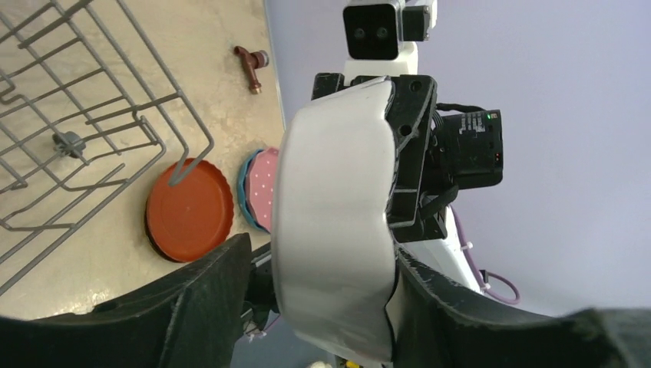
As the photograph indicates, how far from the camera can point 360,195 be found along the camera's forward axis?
0.111 metres

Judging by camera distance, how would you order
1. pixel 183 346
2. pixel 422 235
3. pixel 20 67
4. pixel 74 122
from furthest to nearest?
pixel 74 122 > pixel 20 67 > pixel 422 235 > pixel 183 346

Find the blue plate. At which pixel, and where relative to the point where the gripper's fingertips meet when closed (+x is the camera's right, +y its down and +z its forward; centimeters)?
[242, 187], offset (-17.2, -2.0, 52.9)

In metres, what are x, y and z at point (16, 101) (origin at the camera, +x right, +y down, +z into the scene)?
(-0.364, -0.097, 0.381)

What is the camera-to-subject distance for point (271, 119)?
2.690ft

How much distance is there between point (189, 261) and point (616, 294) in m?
0.824

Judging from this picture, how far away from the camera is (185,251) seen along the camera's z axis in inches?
21.58

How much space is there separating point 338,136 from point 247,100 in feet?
2.224

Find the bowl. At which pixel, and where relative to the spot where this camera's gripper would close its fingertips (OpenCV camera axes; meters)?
(330, 231), offset (0.008, -0.009, -0.038)

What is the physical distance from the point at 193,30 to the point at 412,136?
1.887 feet

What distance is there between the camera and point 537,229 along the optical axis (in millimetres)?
700

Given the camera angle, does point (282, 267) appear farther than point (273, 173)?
No

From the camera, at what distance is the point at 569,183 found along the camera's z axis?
660 millimetres

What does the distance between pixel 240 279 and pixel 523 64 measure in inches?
29.05

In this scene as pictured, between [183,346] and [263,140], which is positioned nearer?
[183,346]

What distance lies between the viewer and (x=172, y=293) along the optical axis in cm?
8.0

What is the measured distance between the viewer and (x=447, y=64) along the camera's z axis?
723mm

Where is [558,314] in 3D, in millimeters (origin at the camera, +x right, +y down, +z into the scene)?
(497, 281, 710)

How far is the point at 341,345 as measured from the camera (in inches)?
4.77
